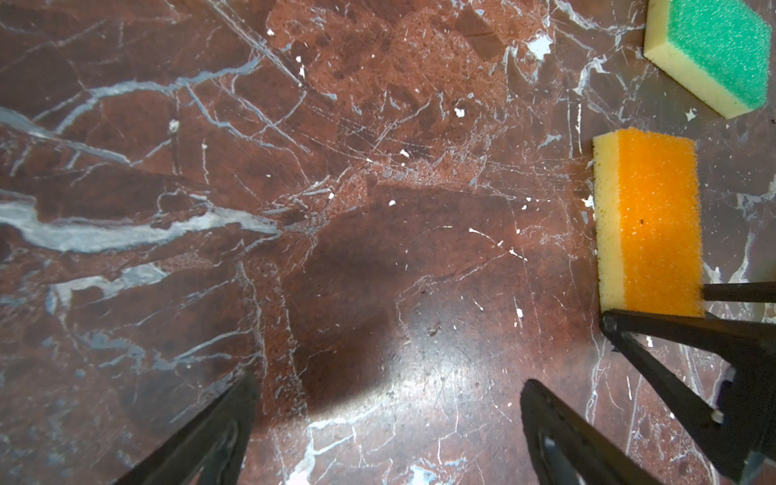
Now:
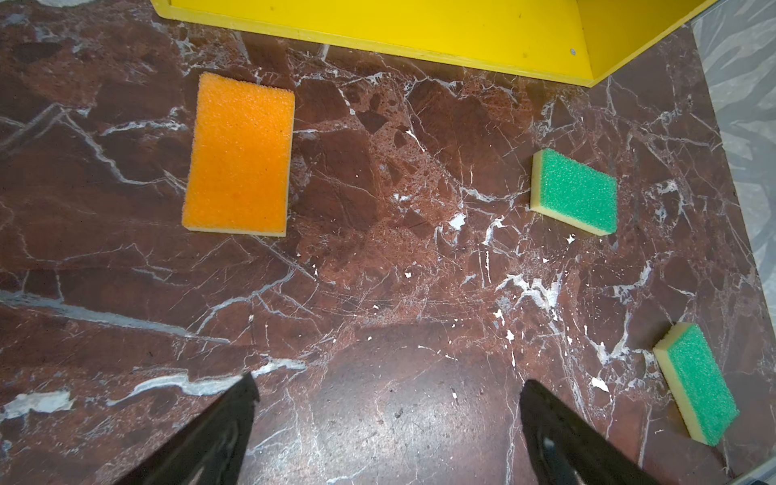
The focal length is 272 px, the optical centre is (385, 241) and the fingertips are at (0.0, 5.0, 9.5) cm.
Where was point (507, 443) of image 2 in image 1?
[587, 390]
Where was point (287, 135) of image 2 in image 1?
out of view
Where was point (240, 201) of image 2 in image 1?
out of view
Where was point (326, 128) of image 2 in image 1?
out of view
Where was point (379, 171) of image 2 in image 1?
out of view
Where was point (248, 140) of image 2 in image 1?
out of view
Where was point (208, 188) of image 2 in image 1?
out of view
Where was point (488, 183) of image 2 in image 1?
[587, 1]
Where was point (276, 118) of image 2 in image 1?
out of view
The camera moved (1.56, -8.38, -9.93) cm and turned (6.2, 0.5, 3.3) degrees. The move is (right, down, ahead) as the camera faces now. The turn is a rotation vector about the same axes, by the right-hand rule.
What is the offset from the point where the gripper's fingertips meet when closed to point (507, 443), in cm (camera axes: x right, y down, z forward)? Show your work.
Same point in image 1: (587, 390)
Lens distortion: small
With the camera's turn undone = (587, 390) rotated by (-6.2, -0.5, -3.3) degrees = (606, 417)
Shift in x = 606 - 507 = 99 px
Pixels from centre = 606 - 385 = 221 px
Depth = (focal length × move right - pixels from centre × move ahead) / shift = (272 × 1.56 - 221 × (-9.93)) / 99 = (424.32 - (-2194.53)) / 99 = 2618.85 / 99 = 26.5 cm
Right of the camera ≈ 11.8 cm
Down from the camera ≈ 18.5 cm
From the fingertips = (right, down, depth) - fingertips = (11.8, 18.5, 26.5) - (0.0, 5.0, 9.5) = (11.8, 13.5, 17.0) cm
Would the fingertips close on that exact spot? no
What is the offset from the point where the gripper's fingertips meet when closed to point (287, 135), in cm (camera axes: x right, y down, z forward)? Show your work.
Same point in image 1: out of view, so can't triangulate
Estimated depth ≈ 22.6 cm
Right of the camera ≈ -8.2 cm
Down from the camera ≈ -8.3 cm
From the fingertips = (right, down, depth) - fingertips = (-8.2, -8.3, 22.6) - (0.0, 5.0, 9.5) = (-8.2, -13.3, 13.1) cm
Would the fingertips close on that exact spot? no
